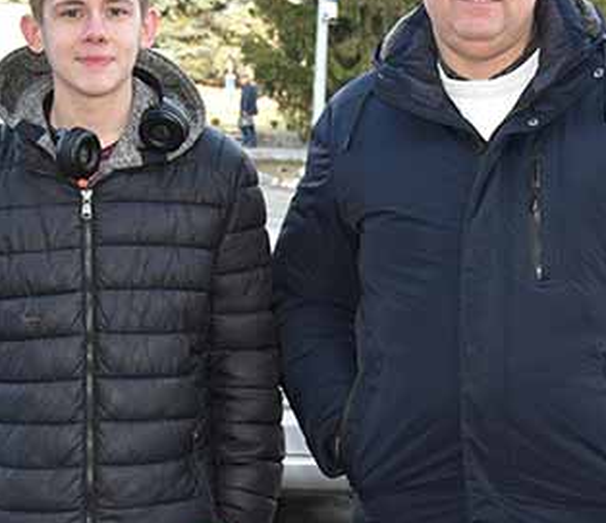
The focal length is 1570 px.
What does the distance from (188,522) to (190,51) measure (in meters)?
49.1

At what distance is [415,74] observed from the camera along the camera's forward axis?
10.3ft

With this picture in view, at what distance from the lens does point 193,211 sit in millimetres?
3189

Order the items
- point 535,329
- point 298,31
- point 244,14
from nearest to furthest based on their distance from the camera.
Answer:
point 535,329 < point 298,31 < point 244,14

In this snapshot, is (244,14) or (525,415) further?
(244,14)

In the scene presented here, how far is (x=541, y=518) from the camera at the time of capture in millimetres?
3065

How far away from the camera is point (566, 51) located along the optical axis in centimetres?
305

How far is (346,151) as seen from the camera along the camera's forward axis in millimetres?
3196

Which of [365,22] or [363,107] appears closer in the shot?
[363,107]

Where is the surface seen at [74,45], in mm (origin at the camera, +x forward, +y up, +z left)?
(3100, 424, 449)

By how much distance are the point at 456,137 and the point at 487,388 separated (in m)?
0.49

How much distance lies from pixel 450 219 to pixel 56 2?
0.88 m

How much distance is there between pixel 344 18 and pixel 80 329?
2779cm

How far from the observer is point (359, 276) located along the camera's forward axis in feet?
10.6

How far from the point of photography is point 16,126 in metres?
3.20

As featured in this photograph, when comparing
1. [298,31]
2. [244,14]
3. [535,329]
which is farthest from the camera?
[244,14]

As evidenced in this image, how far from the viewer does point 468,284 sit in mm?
3008

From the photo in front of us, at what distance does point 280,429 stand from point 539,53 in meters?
0.95

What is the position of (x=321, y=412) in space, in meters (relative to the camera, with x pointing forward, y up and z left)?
(3.25, -0.31, -0.04)

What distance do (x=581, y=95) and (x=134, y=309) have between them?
3.19ft

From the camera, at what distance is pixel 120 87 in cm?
321

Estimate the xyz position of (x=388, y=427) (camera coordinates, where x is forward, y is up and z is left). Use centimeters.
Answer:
(310, -33, -17)
